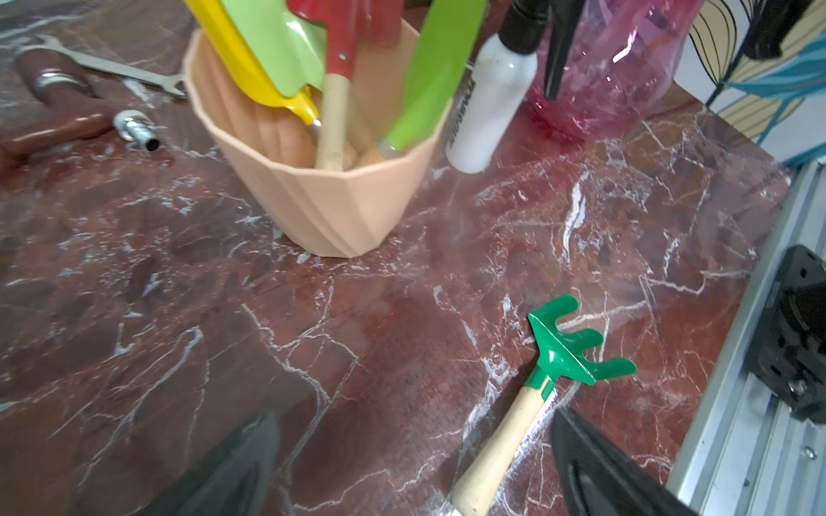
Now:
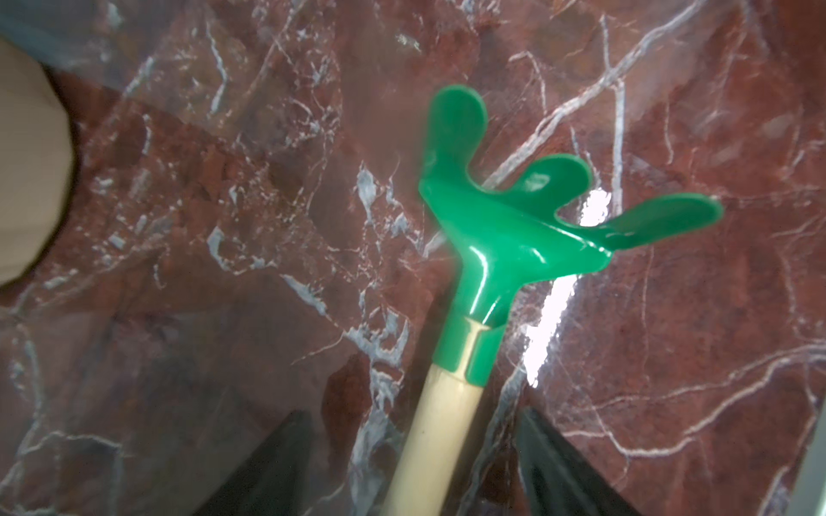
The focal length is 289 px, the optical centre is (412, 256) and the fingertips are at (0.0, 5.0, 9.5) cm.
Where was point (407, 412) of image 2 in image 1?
[499, 407]
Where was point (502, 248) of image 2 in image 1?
[555, 357]
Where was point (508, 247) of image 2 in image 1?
[557, 358]
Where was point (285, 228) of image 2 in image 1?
[469, 302]
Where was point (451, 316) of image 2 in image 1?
[538, 370]
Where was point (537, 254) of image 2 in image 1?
[567, 366]
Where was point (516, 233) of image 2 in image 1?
[562, 354]
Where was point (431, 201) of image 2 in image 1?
[533, 323]
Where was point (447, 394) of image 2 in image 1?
[533, 397]
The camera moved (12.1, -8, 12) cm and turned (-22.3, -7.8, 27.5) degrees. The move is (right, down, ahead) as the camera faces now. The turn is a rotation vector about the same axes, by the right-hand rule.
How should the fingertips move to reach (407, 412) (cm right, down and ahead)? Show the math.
Same point in image 1: (499, 407)
Lens distortion: small
With the camera's turn undone = (499, 407) rotated by (22.3, 7.8, -27.5) degrees = (567, 229)
Shift in y = 229 - 412 = -183 px
Pixels from centre = 229 - 256 = -27 px
Depth = (focal length × move down - pixels from centre × move ahead) / shift = (289 × (-8) - (-27) × 12) / (-183) = (-2312 - (-324)) / (-183) = -1988 / (-183) = 10.9 cm
Right of the camera ≈ -0.2 cm
Down from the camera ≈ 5.5 cm
From the fingertips = (right, down, depth) - fingertips = (-0.2, 5.5, 10.9) - (0.0, 5.0, 9.5) = (-0.2, 0.5, 1.4) cm
Would closing now pinch that exact spot? maybe
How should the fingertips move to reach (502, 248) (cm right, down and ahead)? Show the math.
Same point in image 1: (555, 357)
Lens distortion: small
With the camera's turn undone = (555, 357) rotated by (22.3, 7.8, -27.5) degrees = (611, 156)
Shift in x = 611 - 502 = 109 px
Pixels from centre = 611 - 412 = 199 px
Depth = (focal length × move right - pixels from centre × move ahead) / shift = (289 × 12.1 - 199 × 12) / 109 = (3496.9 - 2388) / 109 = 1108.9 / 109 = 10.2 cm
Right of the camera = (x - centre x) × depth / focal length = (502 - 412) × 10.2 / 289 = 3.2 cm
Down from the camera = (y - centre y) × depth / focal length = (248 - 256) × 10.2 / 289 = -0.3 cm
From the fingertips = (right, down, depth) - fingertips = (3.2, -0.3, 10.2) - (0.0, 5.0, 9.5) = (3.2, -5.3, 0.7) cm
Would closing now pinch that exact spot? no
